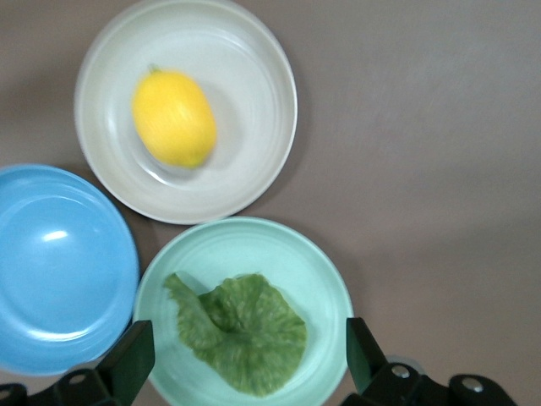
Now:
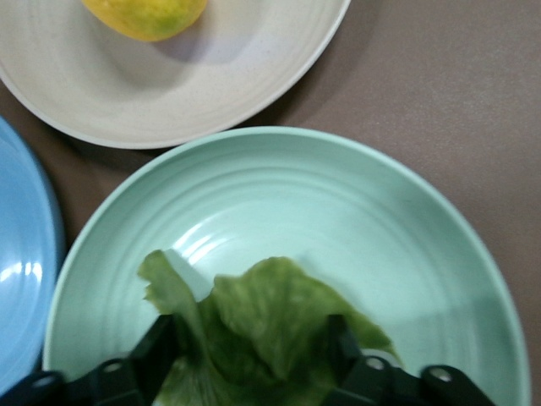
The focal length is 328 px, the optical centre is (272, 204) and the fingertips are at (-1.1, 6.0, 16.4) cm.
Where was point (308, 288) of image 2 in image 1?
[269, 291]
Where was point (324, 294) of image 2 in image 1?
[276, 296]
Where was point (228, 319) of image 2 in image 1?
[226, 300]
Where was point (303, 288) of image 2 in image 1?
[267, 291]
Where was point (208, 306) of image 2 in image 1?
[214, 294]
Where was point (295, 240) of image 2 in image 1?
[262, 266]
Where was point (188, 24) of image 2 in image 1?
[204, 155]
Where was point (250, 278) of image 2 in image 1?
[242, 281]
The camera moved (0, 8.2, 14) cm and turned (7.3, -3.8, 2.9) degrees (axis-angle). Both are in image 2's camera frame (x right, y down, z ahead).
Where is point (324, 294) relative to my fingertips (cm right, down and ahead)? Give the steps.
Match in image 1: (276, 296)
Lens distortion: small
With the camera's turn undone = (276, 296) rotated by (-7.3, 3.8, -2.9) degrees = (304, 343)
Shift in y = 343 - 294 = 49 px
Pixels from centre = 343 - 204 = 139 px
Depth = (focal length · move down - pixels from centre · move ahead) / shift = (328 · 8.2 - 139 · 14) / 49 = (2689.6 - 1946) / 49 = 743.6 / 49 = 15.2 cm
Right of the camera = (x - centre x) · depth / focal length = (324 - 272) · 15.2 / 328 = 2.4 cm
Down from the camera = (y - centre y) · depth / focal length = (294 - 204) · 15.2 / 328 = 4.2 cm
Offset = (right, down, depth) - fingertips = (2.4, 4.2, 15.2) - (-1.1, 6.0, 16.4) = (3.5, -1.8, -1.2) cm
Is that point where the fingertips would close? no
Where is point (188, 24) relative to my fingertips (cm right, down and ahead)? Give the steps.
Match in image 1: (204, 155)
Lens distortion: small
With the camera's turn undone = (204, 155) rotated by (-7.3, 3.8, -2.9) degrees = (226, 200)
Shift in y = 200 - 24 = 176 px
Pixels from centre = 200 - 204 = -4 px
Depth = (focal length · move down - pixels from centre · move ahead) / shift = (328 · 8.2 - (-4) · 14) / 176 = (2689.6 - (-56)) / 176 = 2745.6 / 176 = 15.6 cm
Right of the camera = (x - centre x) · depth / focal length = (188 - 272) · 15.6 / 328 = -4.0 cm
Down from the camera = (y - centre y) · depth / focal length = (24 - 204) · 15.6 / 328 = -8.6 cm
Offset = (right, down, depth) - fingertips = (-4.0, -8.6, 15.6) - (-1.1, 6.0, 16.4) = (-2.9, -14.6, -0.8) cm
Is that point where the fingertips would close? no
